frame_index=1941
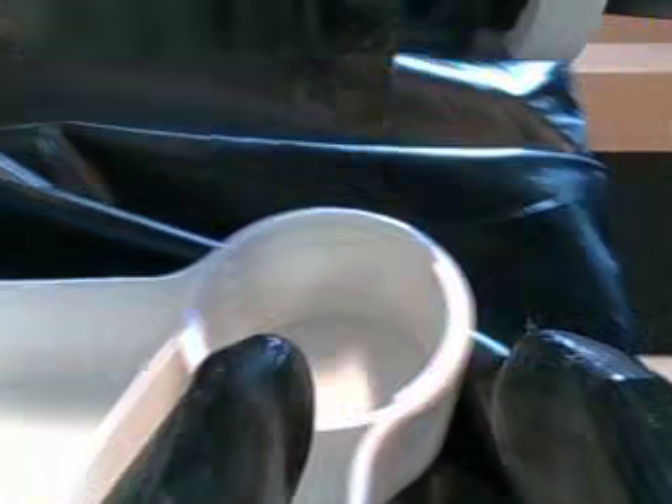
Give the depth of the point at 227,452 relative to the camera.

2.8 inches

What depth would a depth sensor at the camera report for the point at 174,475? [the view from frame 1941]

2.6 inches

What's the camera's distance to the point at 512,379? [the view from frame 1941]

3.8 inches

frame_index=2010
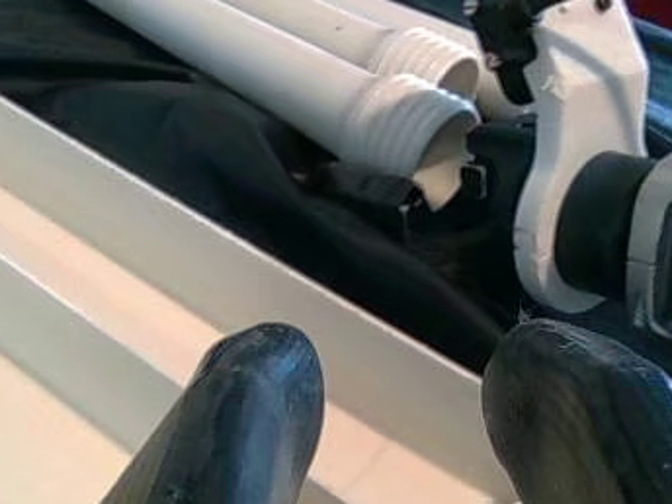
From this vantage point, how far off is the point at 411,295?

11.1 inches

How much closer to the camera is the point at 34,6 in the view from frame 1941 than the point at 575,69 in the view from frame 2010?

5.4 inches

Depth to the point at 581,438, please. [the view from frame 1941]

3.0 inches

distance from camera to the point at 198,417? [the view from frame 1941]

3.0 inches

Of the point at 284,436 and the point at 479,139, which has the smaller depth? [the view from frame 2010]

the point at 284,436

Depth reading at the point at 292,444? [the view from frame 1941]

3.6 inches

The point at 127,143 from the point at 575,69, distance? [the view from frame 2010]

8.0 inches

